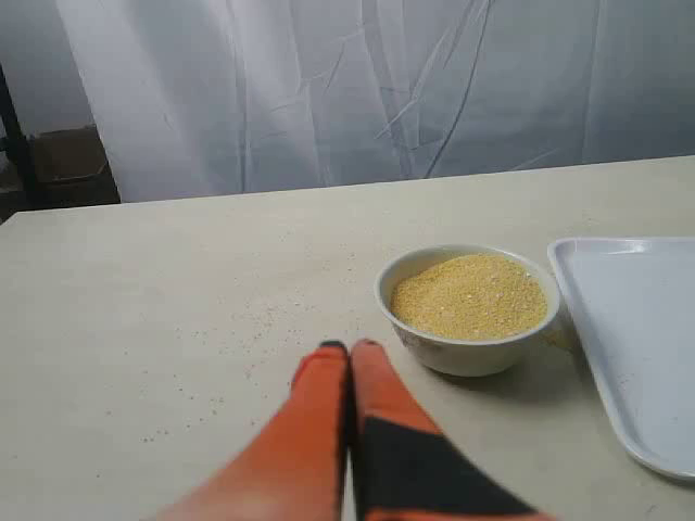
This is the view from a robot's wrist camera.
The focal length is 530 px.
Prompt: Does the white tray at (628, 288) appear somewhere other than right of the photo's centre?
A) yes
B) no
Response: B

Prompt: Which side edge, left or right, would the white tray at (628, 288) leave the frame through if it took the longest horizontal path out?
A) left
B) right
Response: A

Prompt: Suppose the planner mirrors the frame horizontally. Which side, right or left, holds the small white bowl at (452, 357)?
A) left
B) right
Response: A

